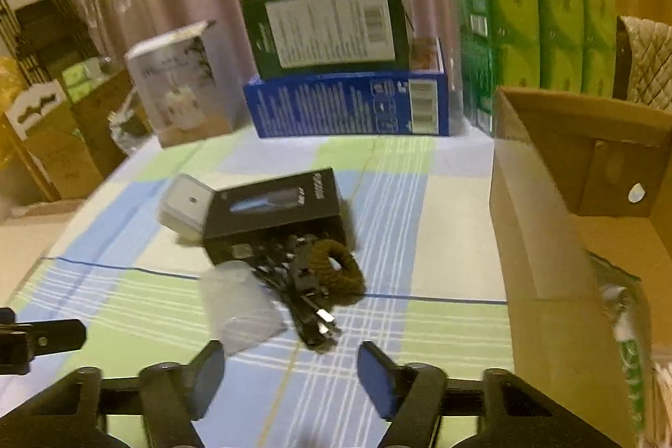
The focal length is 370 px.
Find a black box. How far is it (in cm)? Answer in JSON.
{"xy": [246, 217], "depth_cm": 32.2}
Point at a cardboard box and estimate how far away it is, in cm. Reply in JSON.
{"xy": [387, 102], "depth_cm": 42.6}
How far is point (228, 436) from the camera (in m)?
0.23
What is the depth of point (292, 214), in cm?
31.1
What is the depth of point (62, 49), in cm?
136.5
